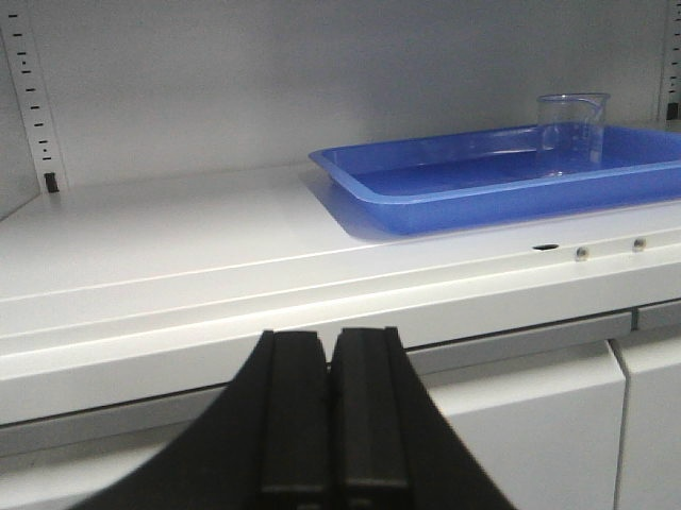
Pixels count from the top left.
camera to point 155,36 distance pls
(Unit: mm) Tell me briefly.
I'd estimate 619mm.
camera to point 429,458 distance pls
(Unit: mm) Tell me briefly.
I'd estimate 74mm.
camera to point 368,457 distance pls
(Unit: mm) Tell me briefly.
I'd estimate 74mm.
